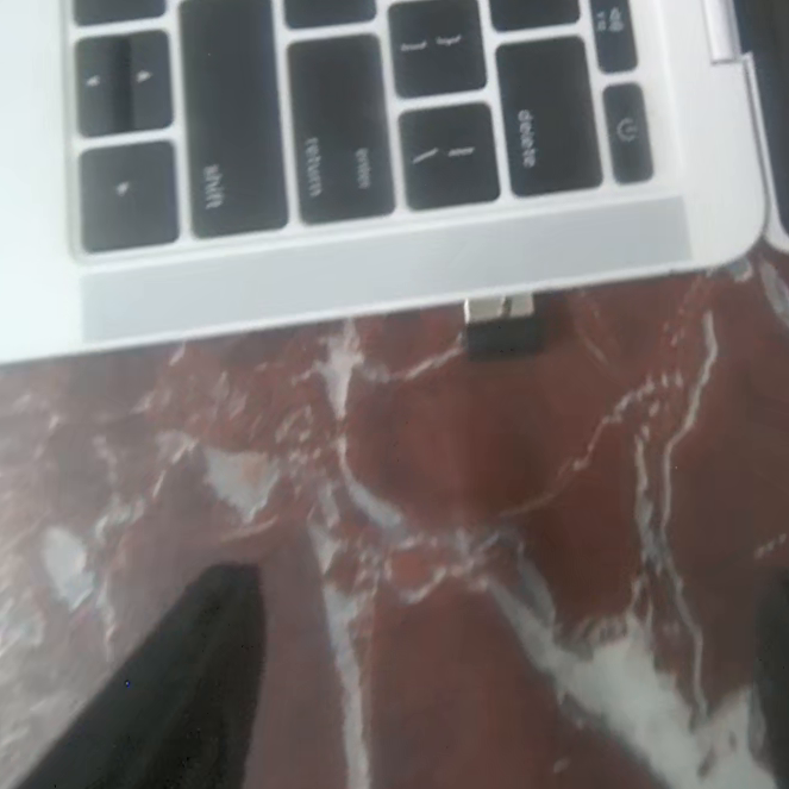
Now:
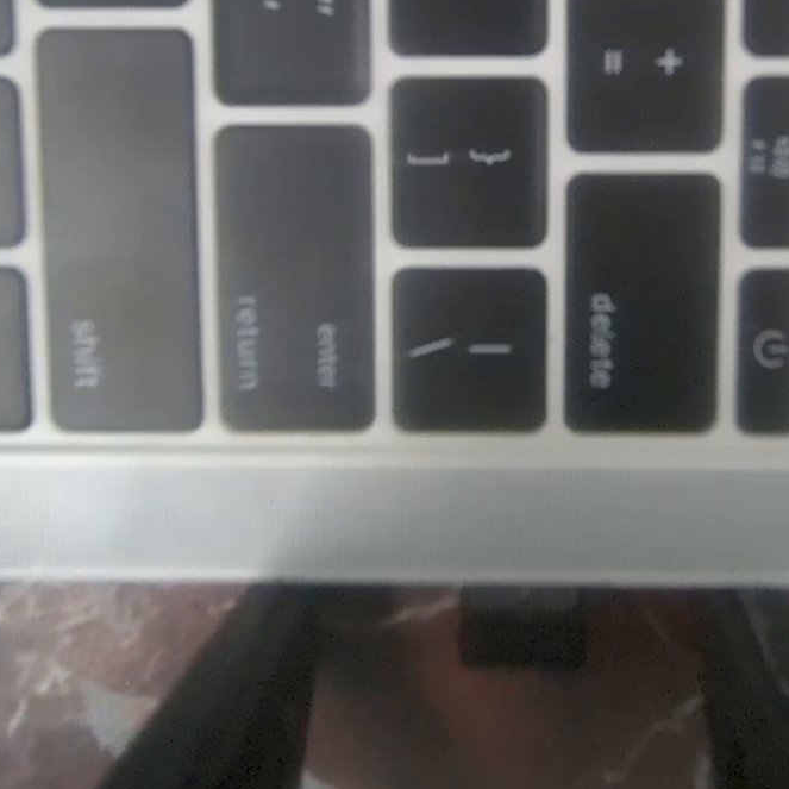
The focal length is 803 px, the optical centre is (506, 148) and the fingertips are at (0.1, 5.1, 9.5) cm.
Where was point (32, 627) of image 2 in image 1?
[169, 411]
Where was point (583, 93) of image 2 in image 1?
out of view
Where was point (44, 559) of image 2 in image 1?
[193, 323]
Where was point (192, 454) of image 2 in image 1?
[283, 241]
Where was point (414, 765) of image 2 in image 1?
[443, 478]
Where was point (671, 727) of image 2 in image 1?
[614, 420]
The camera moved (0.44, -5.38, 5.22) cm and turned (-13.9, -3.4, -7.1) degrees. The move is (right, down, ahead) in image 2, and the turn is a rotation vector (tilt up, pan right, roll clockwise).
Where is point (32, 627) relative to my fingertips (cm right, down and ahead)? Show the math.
In image 1: (169, 411)
Lens distortion: small
Without the rotation = (169, 411) rotated by (13.9, 3.4, 7.1) degrees = (220, 167)
Shift in y = 167 - 627 = -460 px
Pixels from centre = 167 - 148 = 19 px
Depth = (focal length * move down - pixels from centre * move ahead) / shift = (803 * (-5.38) - 19 * 5.22) / (-460) = (-4320.14 - 99.18) / (-460) = -4419.32 / (-460) = 9.6 cm
Right of the camera ≈ -5.7 cm
Down from the camera ≈ 5.4 cm
Offset = (right, down, depth) - fingertips = (-5.7, 5.4, 9.6) - (0.1, 5.1, 9.5) = (-5.8, 0.3, 0.1) cm
Is that point where the fingertips would close? no
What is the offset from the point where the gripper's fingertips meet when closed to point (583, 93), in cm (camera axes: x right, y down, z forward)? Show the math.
In image 1: out of view, so can't triangulate
Depth ≈ 8.4 cm
Right of the camera = (x - centre x) * depth / focal length = (583 - 506) * 8.4 / 803 = 0.8 cm
Down from the camera = (y - centre y) * depth / focal length = (93 - 148) * 8.4 / 803 = -0.6 cm
Offset = (right, down, depth) - fingertips = (0.8, -0.6, 8.4) - (0.1, 5.1, 9.5) = (0.7, -5.7, -1.1) cm
Is that point where the fingertips would close? no
